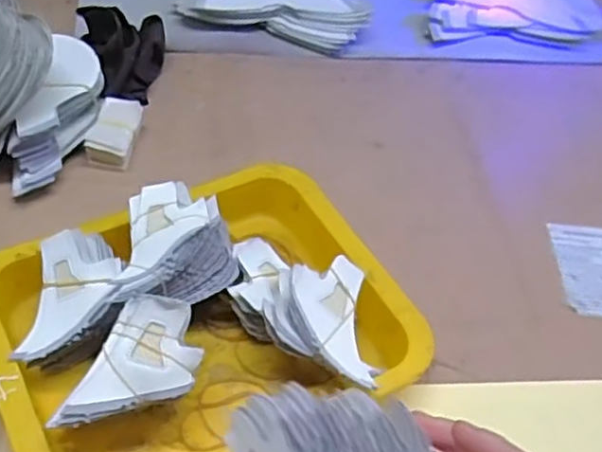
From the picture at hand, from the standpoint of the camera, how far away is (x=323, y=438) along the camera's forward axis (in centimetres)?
26.7

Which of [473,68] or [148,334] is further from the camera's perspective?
[473,68]

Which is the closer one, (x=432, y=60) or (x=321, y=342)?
(x=321, y=342)

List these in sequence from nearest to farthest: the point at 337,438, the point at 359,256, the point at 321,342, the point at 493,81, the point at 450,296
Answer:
the point at 337,438, the point at 321,342, the point at 359,256, the point at 450,296, the point at 493,81

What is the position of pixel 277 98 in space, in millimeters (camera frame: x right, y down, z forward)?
(-22, -116, 636)

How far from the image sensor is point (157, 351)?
0.371 meters

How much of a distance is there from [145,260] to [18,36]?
0.210m

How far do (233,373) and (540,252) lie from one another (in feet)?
0.866

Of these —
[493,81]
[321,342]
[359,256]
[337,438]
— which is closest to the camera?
[337,438]

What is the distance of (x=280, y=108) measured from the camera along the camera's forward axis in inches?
24.75

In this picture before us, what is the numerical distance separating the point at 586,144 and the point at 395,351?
309mm

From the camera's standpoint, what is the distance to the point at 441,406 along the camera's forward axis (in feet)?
1.482

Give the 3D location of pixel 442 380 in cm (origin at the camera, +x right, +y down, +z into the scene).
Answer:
(9.3, 10.3, 46.4)

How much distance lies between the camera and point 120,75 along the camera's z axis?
58.6 centimetres

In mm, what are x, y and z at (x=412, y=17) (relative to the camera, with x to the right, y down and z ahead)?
(111, -210, 726)

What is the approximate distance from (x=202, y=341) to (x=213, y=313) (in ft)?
0.076

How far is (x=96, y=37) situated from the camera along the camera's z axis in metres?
0.592

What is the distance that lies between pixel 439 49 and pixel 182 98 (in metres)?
0.264

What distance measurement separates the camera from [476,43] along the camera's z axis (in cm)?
71.7

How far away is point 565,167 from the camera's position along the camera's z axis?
62.1 centimetres

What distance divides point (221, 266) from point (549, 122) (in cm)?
36.0

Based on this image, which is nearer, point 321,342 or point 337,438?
point 337,438

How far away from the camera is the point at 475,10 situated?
74.6 cm
